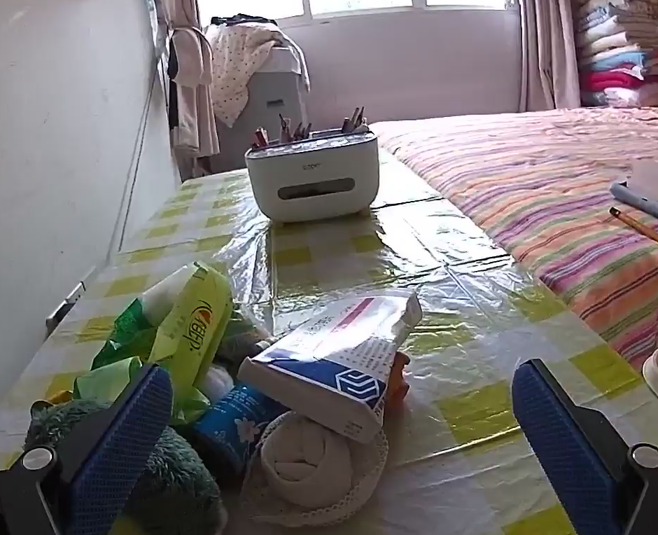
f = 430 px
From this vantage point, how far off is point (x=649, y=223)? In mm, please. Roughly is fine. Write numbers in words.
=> Four hundred fifty-eight millimetres.
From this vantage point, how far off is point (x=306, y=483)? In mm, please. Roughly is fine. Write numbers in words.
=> One hundred ninety-six millimetres.
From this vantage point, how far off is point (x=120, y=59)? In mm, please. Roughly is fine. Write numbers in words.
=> One thousand one hundred seventy millimetres.
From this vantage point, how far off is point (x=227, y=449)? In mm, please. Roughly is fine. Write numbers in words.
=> Two hundred twenty-one millimetres.
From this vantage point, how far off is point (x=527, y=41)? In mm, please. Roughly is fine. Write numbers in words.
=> Two thousand four hundred forty-four millimetres.
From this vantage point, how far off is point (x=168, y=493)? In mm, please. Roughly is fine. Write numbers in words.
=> One hundred sixty-one millimetres.
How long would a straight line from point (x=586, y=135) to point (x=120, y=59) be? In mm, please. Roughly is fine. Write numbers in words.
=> One thousand four hundred sixty-two millimetres.
